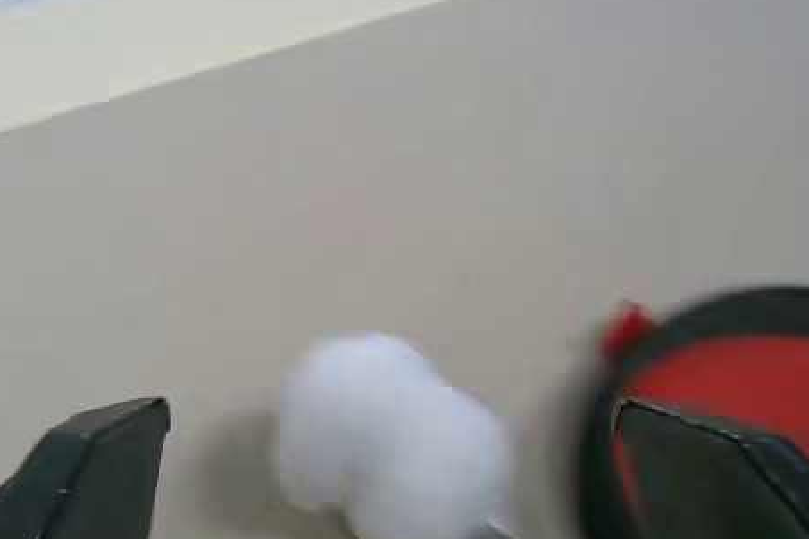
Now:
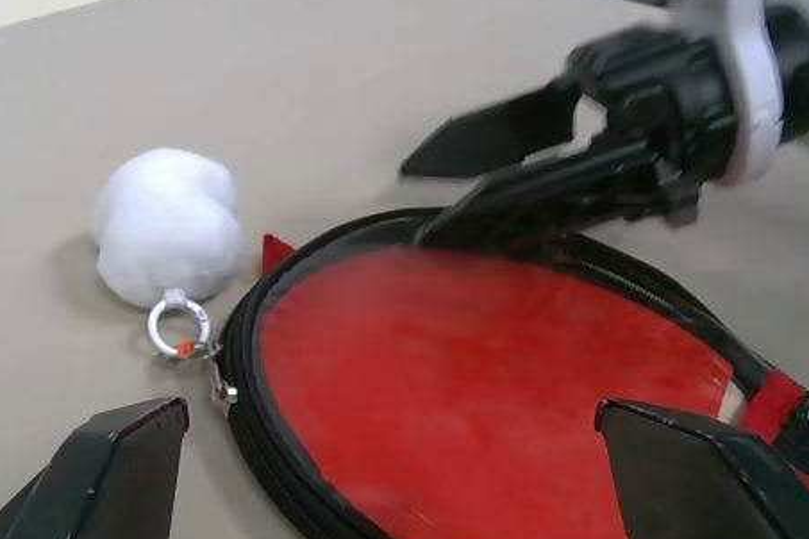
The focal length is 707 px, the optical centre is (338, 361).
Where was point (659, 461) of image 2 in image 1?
on the gripper
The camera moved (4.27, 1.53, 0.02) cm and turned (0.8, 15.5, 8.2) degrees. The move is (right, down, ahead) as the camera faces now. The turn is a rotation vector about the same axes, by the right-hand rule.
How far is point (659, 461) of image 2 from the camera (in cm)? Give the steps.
In image 1: it moves with the camera, so can't triangulate
Estimated depth ≈ 8.7 cm
